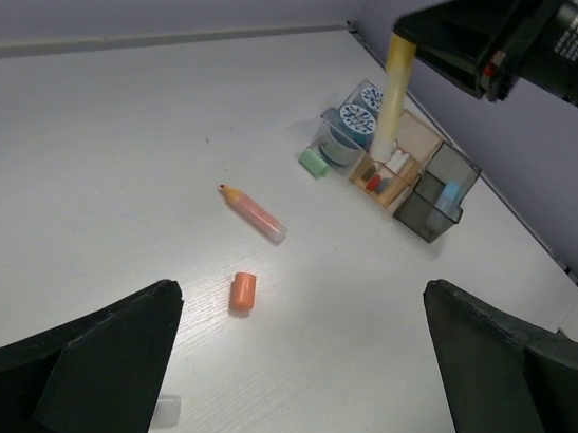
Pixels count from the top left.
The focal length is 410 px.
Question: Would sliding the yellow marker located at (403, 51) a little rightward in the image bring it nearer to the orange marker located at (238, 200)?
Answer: no

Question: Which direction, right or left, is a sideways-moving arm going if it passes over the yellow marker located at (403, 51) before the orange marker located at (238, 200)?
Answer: left

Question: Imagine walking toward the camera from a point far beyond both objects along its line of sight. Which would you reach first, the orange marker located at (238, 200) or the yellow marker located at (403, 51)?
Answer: the orange marker

